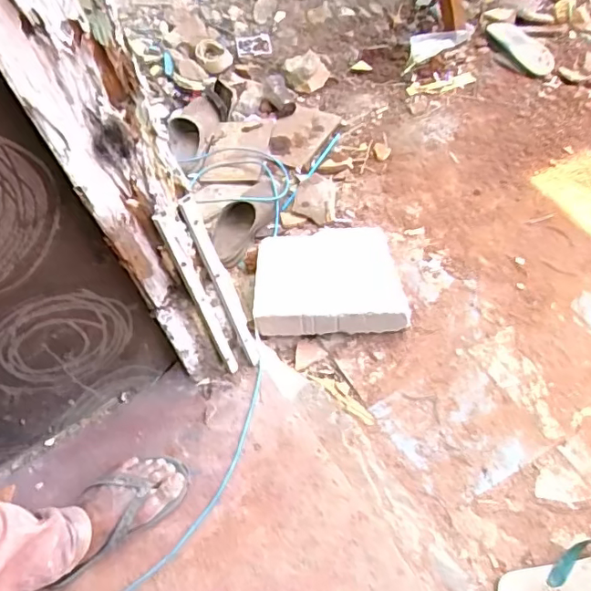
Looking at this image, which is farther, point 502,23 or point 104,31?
point 502,23

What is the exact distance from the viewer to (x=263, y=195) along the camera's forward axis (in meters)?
1.227

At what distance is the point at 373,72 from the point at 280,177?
525 millimetres

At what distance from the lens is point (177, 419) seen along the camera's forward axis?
932mm

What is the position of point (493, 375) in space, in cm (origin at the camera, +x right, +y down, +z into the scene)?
(34.1, 13.7, 92.6)

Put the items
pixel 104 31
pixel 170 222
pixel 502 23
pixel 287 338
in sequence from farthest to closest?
1. pixel 502 23
2. pixel 287 338
3. pixel 170 222
4. pixel 104 31

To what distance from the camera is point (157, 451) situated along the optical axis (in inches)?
35.89

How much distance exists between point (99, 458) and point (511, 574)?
664 mm

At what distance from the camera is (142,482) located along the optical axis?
842 millimetres

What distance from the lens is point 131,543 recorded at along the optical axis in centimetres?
82.7

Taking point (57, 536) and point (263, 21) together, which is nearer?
point (57, 536)

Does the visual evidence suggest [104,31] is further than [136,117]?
No

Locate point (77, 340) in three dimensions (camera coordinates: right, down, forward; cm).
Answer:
(-33.2, 6.9, 81.7)

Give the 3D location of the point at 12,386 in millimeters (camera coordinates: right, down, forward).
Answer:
(-423, 136, 804)

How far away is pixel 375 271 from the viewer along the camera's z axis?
989 millimetres

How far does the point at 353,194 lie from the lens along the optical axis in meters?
1.259

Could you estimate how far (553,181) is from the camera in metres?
1.218

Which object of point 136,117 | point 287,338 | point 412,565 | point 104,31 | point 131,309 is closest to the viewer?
point 104,31

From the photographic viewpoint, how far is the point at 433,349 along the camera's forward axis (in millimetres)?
987

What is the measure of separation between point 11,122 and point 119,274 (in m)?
0.272

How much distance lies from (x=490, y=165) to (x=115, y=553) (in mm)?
1120

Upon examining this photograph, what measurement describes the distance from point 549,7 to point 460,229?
3.614ft

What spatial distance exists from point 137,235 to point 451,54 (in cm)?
130.3
